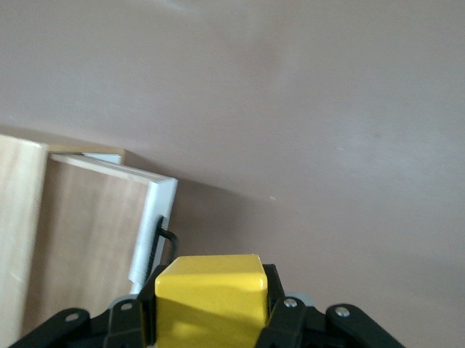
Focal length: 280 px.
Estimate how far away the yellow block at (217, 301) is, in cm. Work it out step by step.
Real size ≈ 5.0 cm
Edges: (156, 301), (267, 301)
Size in pixels = 267 - 156 = 111 px
Distance = focal length × real size / size in pixels = 280 × 5.0 / 111 = 12.6 cm
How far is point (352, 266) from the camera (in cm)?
50.4
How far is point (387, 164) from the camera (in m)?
0.48
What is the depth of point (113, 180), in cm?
44.0
